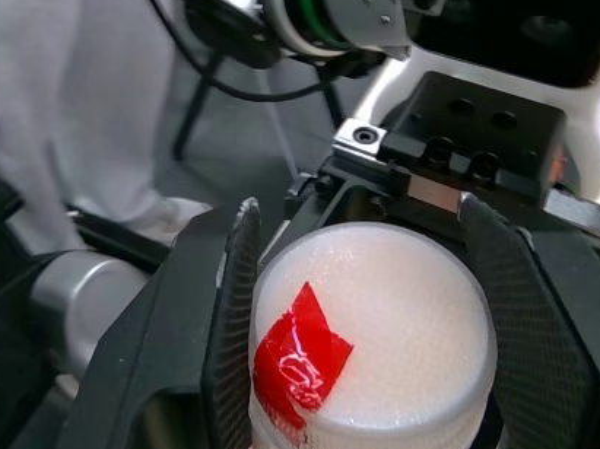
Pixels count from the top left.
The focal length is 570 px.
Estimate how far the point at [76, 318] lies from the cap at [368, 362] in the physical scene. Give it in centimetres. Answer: 38.4
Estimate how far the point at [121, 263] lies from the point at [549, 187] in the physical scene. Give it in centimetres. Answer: 38.7
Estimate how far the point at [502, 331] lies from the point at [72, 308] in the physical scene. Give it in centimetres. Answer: 39.1
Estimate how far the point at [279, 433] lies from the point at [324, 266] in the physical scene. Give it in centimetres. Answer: 2.5
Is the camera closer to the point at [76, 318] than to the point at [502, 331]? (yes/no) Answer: no
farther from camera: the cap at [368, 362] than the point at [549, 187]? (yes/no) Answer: no
